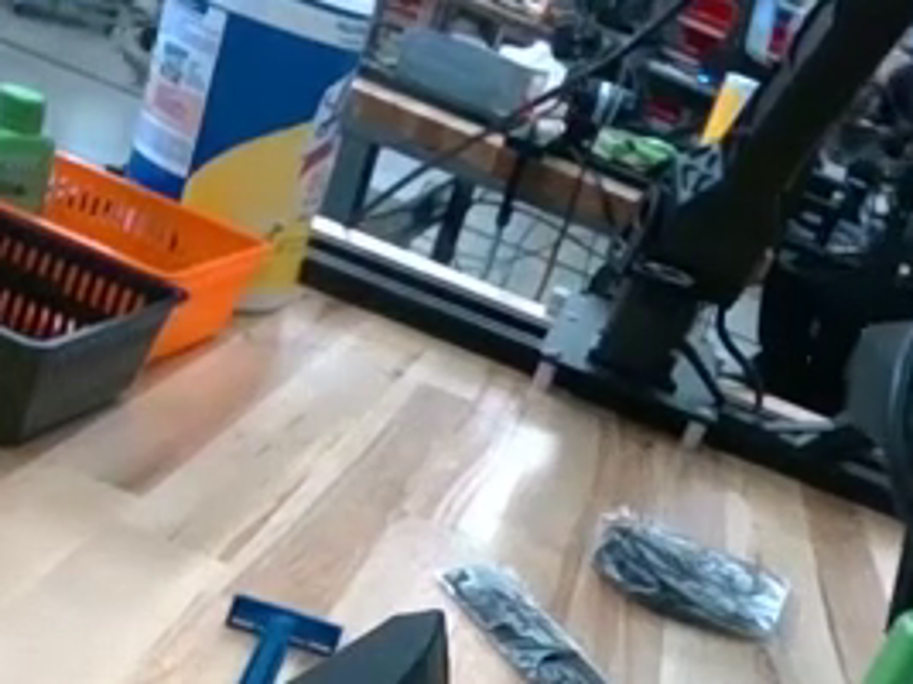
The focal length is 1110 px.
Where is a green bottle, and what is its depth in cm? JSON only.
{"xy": [15, 148], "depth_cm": 52.3}
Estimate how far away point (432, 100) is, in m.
1.747
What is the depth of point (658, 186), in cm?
71.5
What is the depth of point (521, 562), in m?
0.513
